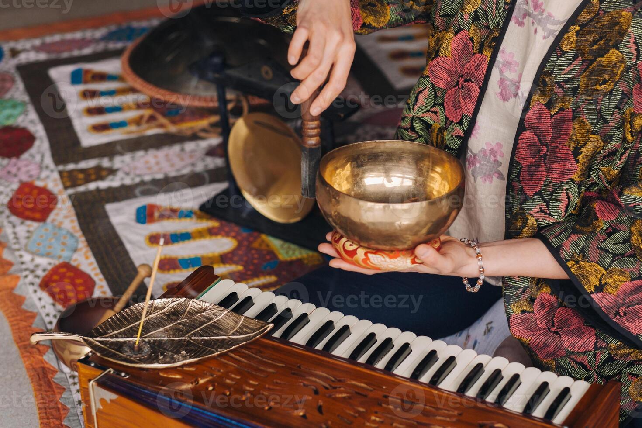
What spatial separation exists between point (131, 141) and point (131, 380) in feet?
7.08

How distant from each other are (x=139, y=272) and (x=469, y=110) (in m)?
1.02

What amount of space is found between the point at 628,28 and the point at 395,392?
708 mm

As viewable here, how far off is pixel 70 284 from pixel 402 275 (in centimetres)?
120

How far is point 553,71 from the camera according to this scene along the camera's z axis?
121 centimetres

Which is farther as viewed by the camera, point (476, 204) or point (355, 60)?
point (355, 60)

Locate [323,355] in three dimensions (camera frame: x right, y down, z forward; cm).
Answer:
(0, 23, 109)

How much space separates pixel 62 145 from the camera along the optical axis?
298cm

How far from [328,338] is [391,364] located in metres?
0.12

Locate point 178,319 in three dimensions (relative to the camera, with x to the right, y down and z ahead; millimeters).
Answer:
(-243, 181, 1155)

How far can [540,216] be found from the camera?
1268mm

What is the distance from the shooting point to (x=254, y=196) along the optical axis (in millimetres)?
2498

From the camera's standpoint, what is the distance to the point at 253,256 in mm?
2361

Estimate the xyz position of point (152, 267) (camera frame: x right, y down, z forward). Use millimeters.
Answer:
(-539, 170, 2156)

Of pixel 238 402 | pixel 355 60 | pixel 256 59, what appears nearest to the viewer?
pixel 238 402

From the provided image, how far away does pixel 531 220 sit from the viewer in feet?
4.19

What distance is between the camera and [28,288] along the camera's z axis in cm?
216

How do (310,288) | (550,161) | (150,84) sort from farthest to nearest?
(150,84) → (310,288) → (550,161)

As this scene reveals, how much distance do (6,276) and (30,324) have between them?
28 centimetres

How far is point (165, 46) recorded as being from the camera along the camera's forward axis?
332 centimetres

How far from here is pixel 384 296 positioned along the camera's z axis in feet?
4.82

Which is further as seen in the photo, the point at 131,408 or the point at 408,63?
the point at 408,63
